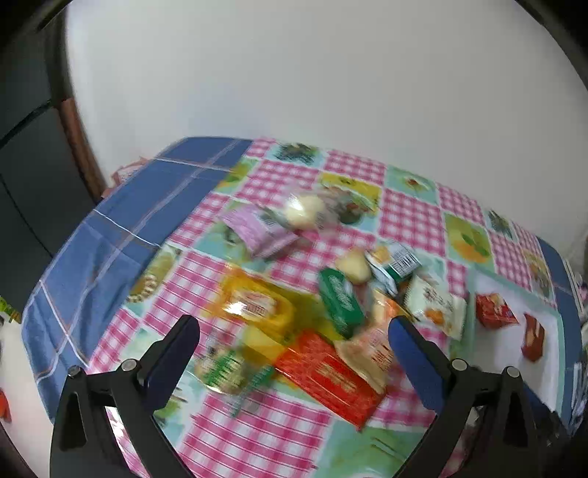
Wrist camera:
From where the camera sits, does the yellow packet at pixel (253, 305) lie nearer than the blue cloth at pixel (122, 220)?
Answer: yes
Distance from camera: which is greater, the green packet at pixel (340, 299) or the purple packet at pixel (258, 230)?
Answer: the purple packet
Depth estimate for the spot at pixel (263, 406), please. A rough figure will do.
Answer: 18 cm
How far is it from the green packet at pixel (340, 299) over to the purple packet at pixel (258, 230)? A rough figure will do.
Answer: 13 cm
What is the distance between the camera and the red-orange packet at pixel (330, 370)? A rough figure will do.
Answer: 20 cm
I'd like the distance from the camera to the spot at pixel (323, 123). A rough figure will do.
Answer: 43 cm
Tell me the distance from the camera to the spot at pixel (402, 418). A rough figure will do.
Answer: 17 cm
